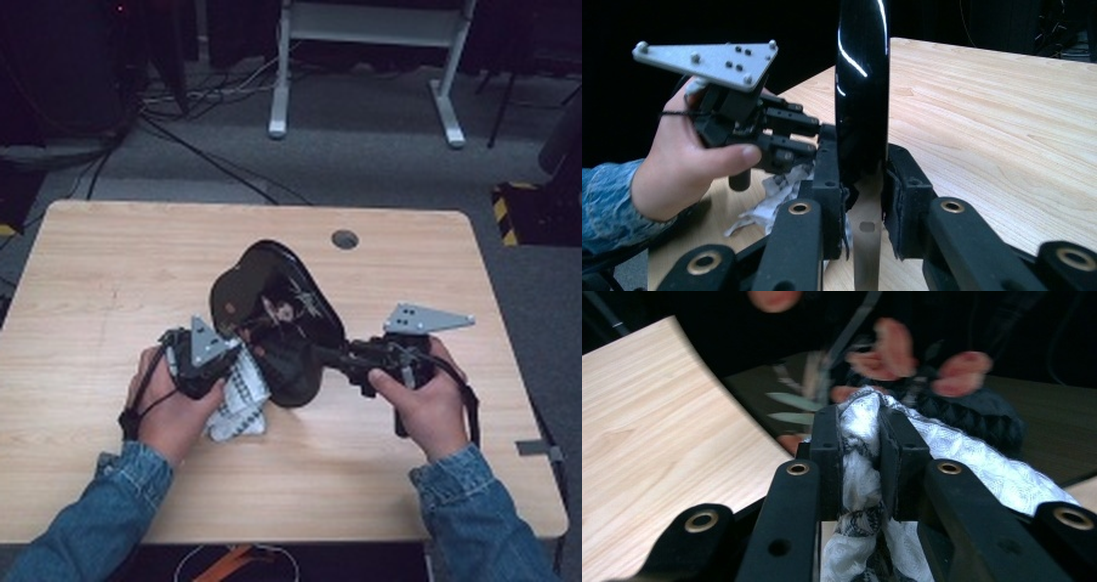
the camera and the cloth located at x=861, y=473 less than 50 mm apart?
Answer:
no
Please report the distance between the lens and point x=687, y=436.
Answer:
Somewhere near 207 mm.
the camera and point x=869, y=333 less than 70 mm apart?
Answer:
no
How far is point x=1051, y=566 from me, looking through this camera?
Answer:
Maybe 44 mm.
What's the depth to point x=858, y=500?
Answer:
91 mm or so.
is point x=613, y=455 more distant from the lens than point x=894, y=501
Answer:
yes
